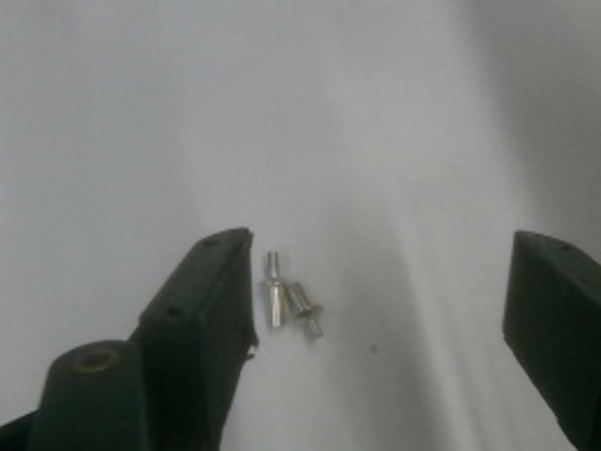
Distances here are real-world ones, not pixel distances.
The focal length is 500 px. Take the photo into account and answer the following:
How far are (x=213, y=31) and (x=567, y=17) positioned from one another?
0.403 feet

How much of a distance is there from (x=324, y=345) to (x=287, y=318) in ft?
0.042

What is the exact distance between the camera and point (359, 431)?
0.133m

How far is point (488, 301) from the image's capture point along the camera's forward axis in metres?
0.142

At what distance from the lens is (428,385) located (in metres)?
0.136

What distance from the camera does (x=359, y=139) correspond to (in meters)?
0.158

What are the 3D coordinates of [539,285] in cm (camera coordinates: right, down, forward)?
(4.2, 1.0, 8.5)

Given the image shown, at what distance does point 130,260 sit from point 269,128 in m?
0.057

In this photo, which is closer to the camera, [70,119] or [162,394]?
[162,394]

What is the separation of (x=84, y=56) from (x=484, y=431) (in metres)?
0.166

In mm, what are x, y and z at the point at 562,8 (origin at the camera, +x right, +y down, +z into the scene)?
(93, -77, 172)

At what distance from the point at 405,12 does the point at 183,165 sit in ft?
0.301

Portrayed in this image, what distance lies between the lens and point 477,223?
0.491 ft

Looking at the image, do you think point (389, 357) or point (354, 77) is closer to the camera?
point (389, 357)

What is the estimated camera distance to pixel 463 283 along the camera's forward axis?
5.68 inches

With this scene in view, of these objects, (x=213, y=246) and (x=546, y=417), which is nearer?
(x=213, y=246)

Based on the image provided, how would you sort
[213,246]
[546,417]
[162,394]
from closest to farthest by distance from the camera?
1. [162,394]
2. [213,246]
3. [546,417]

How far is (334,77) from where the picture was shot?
0.164 meters

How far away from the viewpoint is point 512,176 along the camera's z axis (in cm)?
15.4

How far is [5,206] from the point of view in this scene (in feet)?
0.501

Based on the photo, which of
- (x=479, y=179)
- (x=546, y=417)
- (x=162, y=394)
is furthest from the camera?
(x=479, y=179)

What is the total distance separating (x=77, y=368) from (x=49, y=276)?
9.2cm

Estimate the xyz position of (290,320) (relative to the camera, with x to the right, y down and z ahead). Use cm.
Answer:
(-0.3, 2.7, 14.2)
